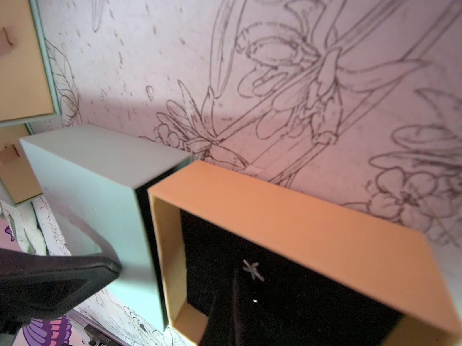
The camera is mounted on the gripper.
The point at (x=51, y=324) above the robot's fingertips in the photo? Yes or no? no
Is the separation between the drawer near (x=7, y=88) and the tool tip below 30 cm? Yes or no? yes
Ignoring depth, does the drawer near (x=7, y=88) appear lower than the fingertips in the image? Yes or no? no
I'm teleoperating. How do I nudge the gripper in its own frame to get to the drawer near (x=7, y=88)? 13.8 cm left, 7.6 cm up, 6.2 cm forward
